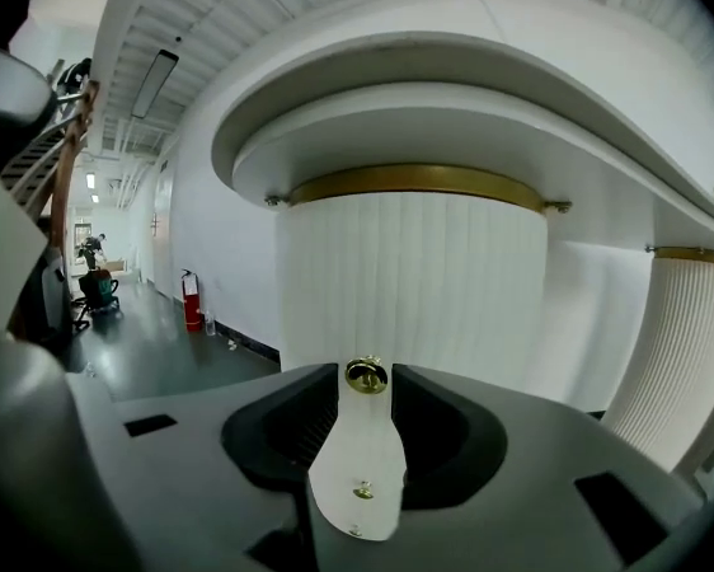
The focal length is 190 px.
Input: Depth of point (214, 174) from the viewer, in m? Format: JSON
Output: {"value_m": 1.081}
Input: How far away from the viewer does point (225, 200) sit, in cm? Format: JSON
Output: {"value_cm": 103.1}
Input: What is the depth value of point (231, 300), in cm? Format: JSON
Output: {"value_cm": 111.5}
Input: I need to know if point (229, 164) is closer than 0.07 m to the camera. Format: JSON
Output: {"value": false}
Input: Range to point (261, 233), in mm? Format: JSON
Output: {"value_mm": 919}
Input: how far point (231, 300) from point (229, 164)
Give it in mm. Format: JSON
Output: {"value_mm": 1209}
